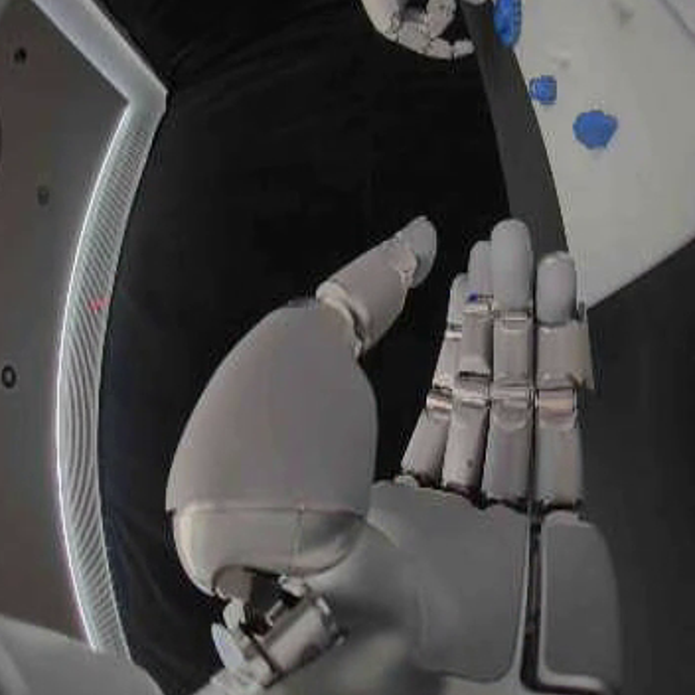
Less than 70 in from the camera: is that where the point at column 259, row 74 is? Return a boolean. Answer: True
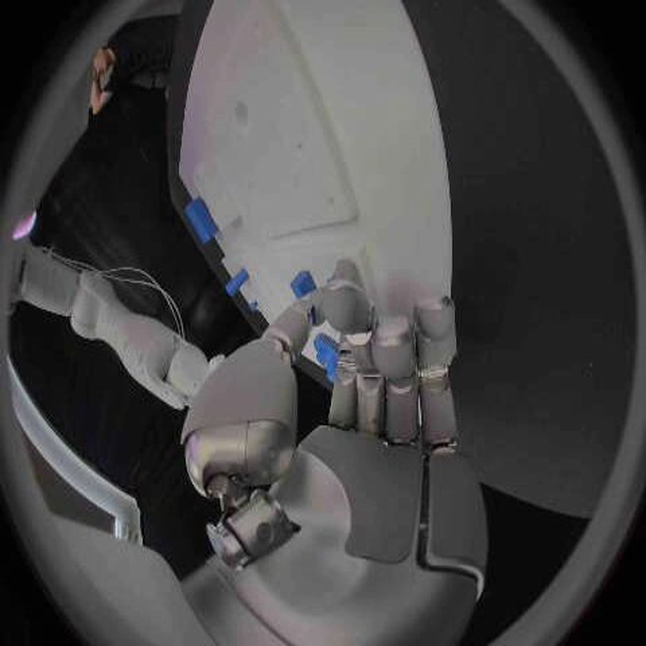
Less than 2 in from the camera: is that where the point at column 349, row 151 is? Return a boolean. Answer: False
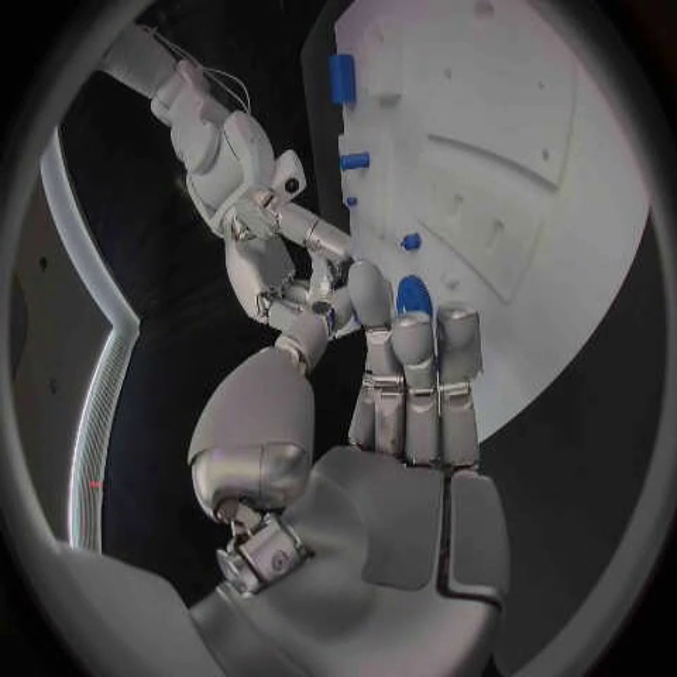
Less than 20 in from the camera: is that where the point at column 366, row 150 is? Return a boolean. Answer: True
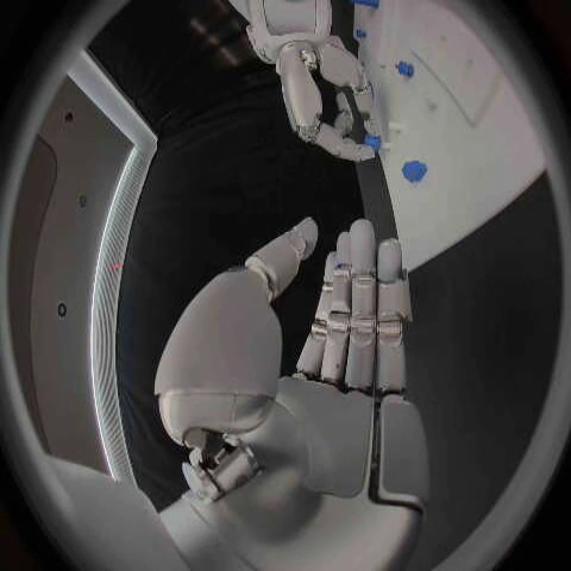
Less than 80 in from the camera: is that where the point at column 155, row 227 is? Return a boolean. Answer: True
